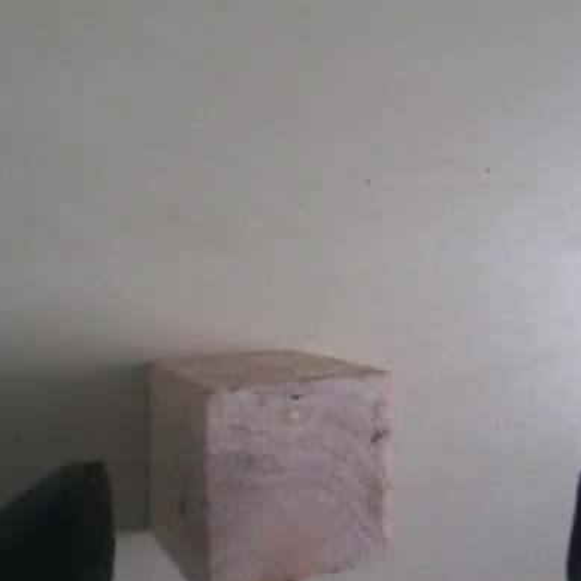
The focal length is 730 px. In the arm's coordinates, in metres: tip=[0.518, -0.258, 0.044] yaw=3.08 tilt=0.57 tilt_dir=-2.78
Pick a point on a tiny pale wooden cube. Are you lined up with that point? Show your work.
Tiny pale wooden cube: at (272, 439)
Going straight down, the gripper lands at: (290, 478)
Offset right in the picture ≈ -0.003 m
Offset up in the picture ≈ 0.008 m
Picture right, in the arm's axes = (cos(yaw), sin(yaw)) = (cos(3.08), sin(3.08)) = (-0.998, 0.062)
Picture up, in the arm's axes = (-sin(yaw), cos(yaw)) = (-0.062, -0.998)
Move = offset right · picture right + offset up · picture up = -0.003 · (-0.998, 0.062) + 0.008 · (-0.062, -0.998) = (0.002, -0.008) m
New position = tip + move = (0.518, -0.258) + (0.002, -0.008) = (0.520, -0.266) m
Distance to move = √(0.002² + (-0.008)²) = 0.008 m
Lined up (within 0.02 m)? 0.008 < 0.02, so yes
